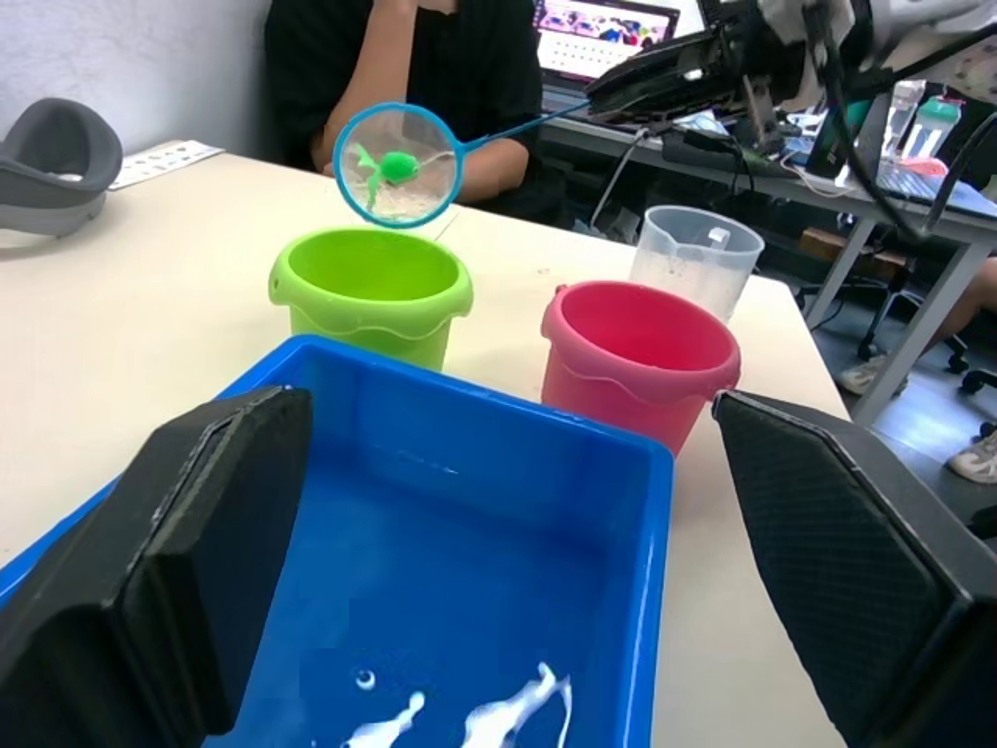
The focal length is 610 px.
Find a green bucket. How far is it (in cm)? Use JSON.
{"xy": [393, 315], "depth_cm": 33.0}
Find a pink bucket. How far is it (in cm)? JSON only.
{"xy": [642, 342], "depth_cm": 38.9}
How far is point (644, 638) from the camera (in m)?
0.189
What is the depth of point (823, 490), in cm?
6.9
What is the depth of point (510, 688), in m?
0.229
